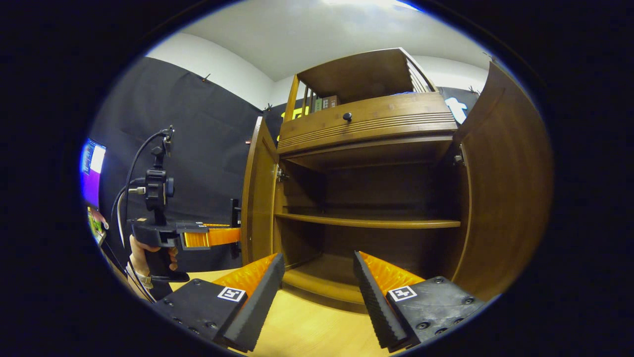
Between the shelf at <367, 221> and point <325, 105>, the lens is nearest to the shelf at <367, 221>.
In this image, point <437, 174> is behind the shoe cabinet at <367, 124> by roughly 0.143 m.
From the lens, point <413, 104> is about 0.312 m away.
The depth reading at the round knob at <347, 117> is 0.392 m.
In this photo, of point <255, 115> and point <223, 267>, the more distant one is point <255, 115>.
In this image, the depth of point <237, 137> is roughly 1.046 m.
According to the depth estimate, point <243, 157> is 1.107 m from the camera.
